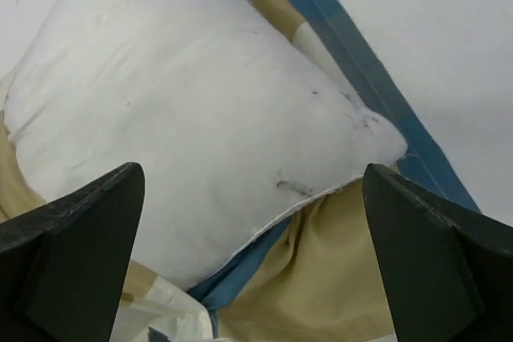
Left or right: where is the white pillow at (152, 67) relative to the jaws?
left
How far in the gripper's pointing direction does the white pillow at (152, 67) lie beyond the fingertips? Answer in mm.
130
